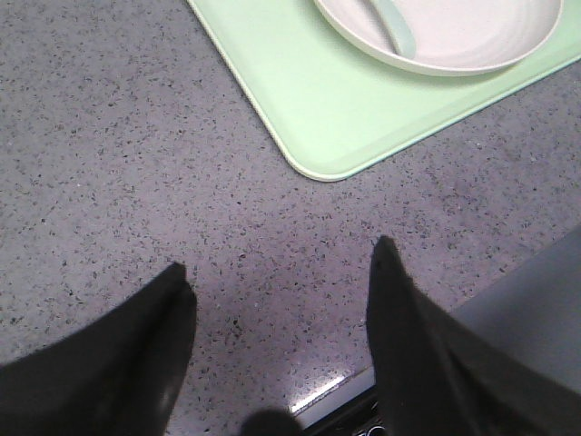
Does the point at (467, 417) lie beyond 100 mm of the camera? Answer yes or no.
no

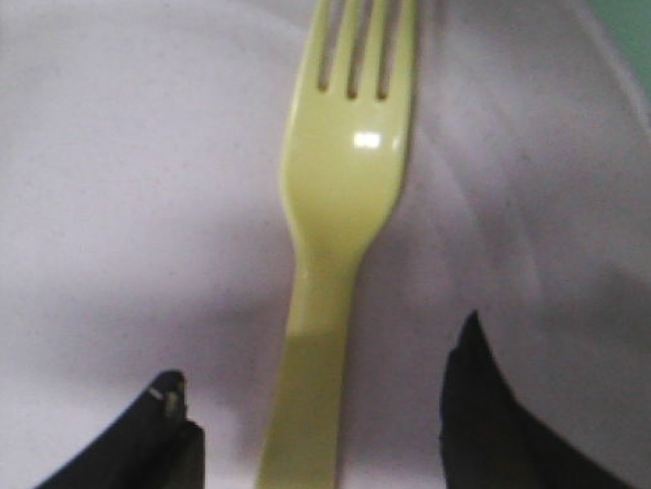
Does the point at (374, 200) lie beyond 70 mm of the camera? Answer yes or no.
yes

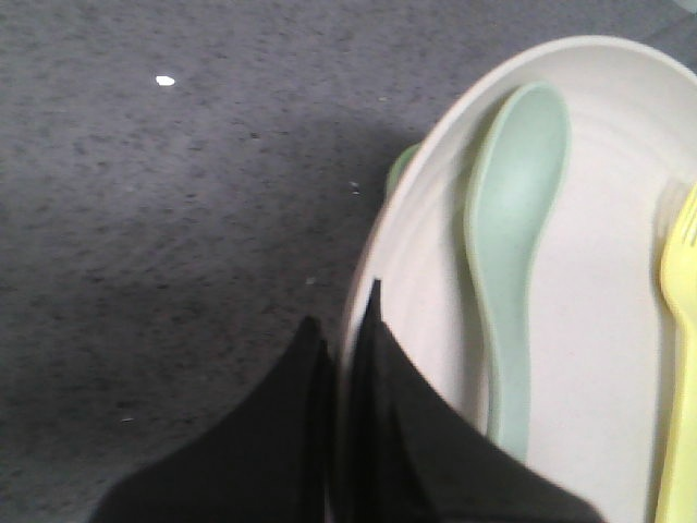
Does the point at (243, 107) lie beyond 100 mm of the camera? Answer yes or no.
yes

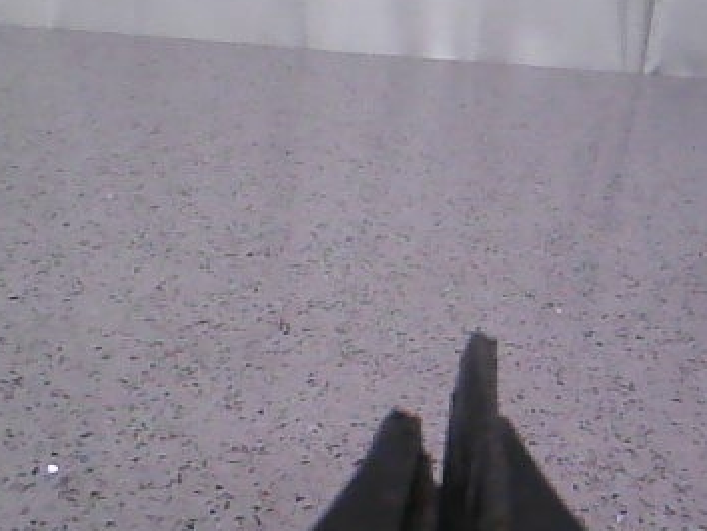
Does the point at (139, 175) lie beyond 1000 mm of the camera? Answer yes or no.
no

